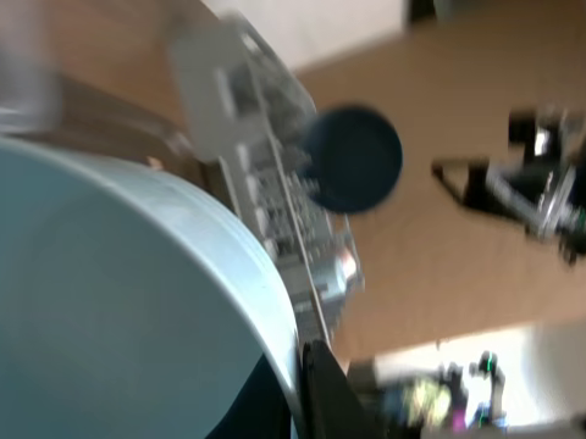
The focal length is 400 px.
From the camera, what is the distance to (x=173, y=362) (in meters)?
0.126

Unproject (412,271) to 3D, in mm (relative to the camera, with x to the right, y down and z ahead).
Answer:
(317, 138, 1050)

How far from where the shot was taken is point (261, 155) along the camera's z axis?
0.479m

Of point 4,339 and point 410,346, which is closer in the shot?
point 4,339

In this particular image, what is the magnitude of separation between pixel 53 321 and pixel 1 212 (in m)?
0.039

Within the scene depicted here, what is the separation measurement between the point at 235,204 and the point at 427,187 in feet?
2.248

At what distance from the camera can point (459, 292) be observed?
1.023m

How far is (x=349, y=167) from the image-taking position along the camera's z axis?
28.98 inches

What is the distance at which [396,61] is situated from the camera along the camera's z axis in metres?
1.019

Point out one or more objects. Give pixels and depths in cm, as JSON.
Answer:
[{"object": "dark blue dish", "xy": [354, 160], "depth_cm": 73.2}]

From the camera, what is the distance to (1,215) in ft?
0.359

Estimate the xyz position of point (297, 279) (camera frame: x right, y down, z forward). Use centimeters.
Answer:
(0.5, 7.3, 47.8)

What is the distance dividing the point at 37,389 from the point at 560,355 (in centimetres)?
270.5

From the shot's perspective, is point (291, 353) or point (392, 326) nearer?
point (291, 353)

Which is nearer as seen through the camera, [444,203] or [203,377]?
[203,377]

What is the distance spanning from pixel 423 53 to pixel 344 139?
45.1 centimetres

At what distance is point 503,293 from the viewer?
995mm

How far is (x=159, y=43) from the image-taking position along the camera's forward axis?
49.1 cm
